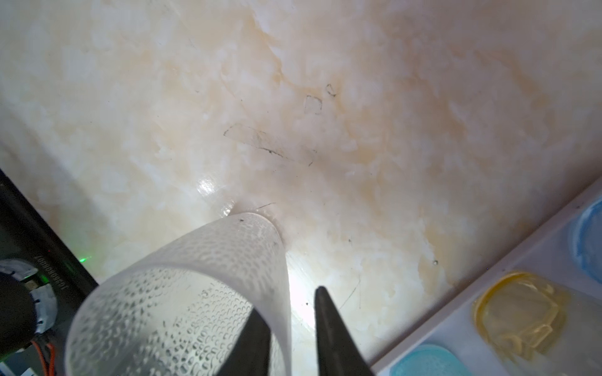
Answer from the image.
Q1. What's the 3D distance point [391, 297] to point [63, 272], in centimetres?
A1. 26.0 cm.

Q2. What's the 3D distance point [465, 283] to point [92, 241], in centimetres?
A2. 29.9 cm.

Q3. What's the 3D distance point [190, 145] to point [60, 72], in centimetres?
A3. 11.4 cm.

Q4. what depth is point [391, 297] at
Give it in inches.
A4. 6.5 in.

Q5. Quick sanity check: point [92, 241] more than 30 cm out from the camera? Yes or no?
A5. No.

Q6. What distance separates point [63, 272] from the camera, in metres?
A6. 0.168 m.

